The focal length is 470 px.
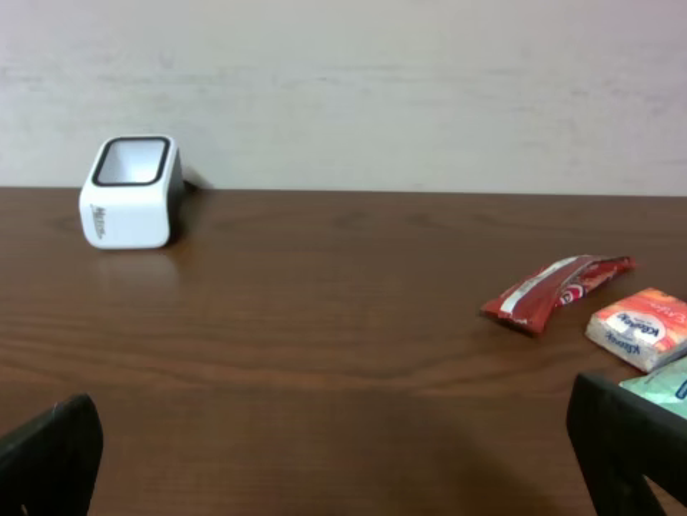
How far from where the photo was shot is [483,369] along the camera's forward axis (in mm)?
345

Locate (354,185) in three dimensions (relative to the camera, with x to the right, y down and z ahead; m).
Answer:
(0.013, -0.094, 0.608)

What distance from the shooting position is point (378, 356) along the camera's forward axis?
35.3cm

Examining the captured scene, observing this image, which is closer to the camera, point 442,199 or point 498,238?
point 498,238

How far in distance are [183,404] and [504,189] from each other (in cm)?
47.4

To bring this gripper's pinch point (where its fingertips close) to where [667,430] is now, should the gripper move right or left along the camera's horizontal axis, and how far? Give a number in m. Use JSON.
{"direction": "right", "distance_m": 0.053}

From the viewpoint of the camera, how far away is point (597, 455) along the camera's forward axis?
8.8cm

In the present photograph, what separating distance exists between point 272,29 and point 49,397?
1.398 ft

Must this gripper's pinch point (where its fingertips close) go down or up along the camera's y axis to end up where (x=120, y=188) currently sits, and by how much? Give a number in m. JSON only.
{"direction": "up", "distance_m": 0.103}

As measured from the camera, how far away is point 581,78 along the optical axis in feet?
1.768

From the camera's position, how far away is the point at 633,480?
84mm

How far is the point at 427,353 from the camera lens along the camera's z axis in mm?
358

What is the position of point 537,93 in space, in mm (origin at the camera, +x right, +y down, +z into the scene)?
(225, -191, 547)

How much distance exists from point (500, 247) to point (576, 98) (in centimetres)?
21.0

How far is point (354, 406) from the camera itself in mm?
312

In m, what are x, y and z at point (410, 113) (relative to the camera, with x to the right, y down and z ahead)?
(0.079, -0.173, 0.560)

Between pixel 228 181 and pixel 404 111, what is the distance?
0.242 meters

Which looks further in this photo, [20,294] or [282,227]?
[282,227]

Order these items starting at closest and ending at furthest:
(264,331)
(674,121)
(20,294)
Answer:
(264,331) < (20,294) < (674,121)

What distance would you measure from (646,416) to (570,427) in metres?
0.025

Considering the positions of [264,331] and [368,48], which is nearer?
[264,331]

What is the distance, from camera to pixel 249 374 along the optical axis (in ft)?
1.094

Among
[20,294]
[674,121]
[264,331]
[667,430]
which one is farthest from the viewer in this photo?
[674,121]

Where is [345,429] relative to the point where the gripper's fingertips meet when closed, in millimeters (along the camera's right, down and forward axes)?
(6, 74, 201)

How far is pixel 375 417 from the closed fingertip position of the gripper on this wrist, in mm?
222

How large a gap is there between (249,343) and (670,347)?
0.302m

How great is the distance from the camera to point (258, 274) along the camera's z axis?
444 mm
